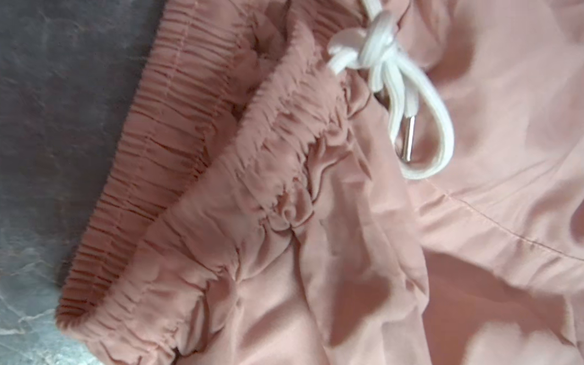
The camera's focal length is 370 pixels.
distance from point (x=500, y=350) to point (x=229, y=269)? In cm, please. -> 14.0
distance from point (x=295, y=197) to point (x=166, y=166)? In cm, please. -> 5.0
distance from point (x=550, y=361) to point (x=421, y=184)? In cm, please. -> 11.1
Tell me which of point (x=421, y=184) and point (x=550, y=361) is more distant from the lens. -> point (x=550, y=361)
